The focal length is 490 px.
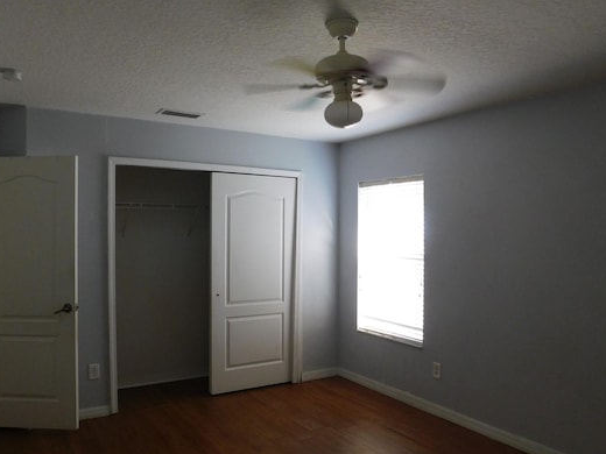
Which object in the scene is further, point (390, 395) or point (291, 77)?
point (390, 395)

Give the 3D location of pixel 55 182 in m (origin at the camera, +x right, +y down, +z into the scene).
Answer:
(-1.81, -0.33, 3.51)

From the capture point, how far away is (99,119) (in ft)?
12.8

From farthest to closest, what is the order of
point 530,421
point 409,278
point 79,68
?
point 409,278, point 530,421, point 79,68

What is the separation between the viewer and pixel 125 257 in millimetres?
4683

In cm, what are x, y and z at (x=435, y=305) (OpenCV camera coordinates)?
(110, 66, 407)

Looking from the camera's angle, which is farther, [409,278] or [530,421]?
[409,278]

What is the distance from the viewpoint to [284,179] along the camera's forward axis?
4840 mm

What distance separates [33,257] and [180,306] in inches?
68.4

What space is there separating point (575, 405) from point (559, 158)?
62.5 inches

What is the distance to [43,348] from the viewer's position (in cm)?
349

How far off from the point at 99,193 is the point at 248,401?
2203 millimetres

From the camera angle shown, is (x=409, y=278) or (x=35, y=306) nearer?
(x=35, y=306)

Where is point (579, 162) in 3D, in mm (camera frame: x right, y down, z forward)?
(1740, -405, 3147)

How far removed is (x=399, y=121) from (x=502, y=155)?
91cm

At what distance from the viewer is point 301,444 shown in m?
3.42

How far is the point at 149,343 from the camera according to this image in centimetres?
479

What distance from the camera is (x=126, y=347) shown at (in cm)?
468

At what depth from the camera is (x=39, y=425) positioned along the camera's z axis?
3472 mm

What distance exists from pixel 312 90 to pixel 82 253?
2213 mm

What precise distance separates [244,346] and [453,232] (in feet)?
7.14

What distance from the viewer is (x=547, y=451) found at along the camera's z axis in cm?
325

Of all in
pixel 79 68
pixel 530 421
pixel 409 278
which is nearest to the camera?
pixel 79 68
